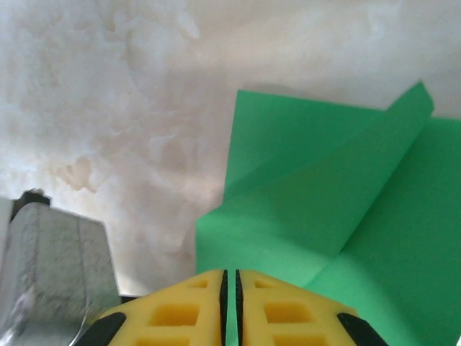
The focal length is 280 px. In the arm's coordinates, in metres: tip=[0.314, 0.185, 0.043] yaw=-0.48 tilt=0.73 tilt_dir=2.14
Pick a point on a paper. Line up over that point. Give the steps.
Paper: pixel (325, 216)
Going straight down, the gripper lands at: (279, 253)
Error right in the picture ≈ 0.018 m
Error up in the picture ≈ 0.019 m
Picture right, in the arm's axes = (cos(yaw), sin(yaw)) = (cos(-0.48), sin(-0.48)) = (0.887, -0.462)
Picture up, in the arm's axes = (-sin(yaw), cos(yaw)) = (0.462, 0.887)
Move = error right × picture right + error up × picture up = 0.018 × (0.887, -0.462) + 0.019 × (0.462, 0.887) = (0.025, 0.009) m
New position = tip + move = (0.314, 0.185) + (0.025, 0.009) = (0.339, 0.194) m
Distance to move = √(0.025² + 0.009²) = 0.027 m
Lined up before the move (within 0.02 m)? 0.027 ≥ 0.02, so no
